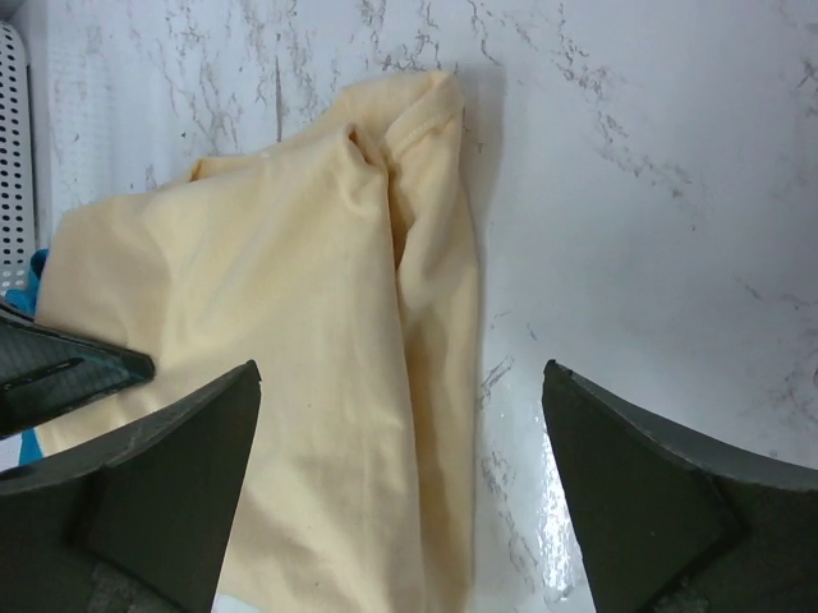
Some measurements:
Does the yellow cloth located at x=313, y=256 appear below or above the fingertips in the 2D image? above
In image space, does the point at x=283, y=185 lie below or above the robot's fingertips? above
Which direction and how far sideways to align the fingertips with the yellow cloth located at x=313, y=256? left: 3.8 cm
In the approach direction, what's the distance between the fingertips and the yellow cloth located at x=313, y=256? ~7.9 cm
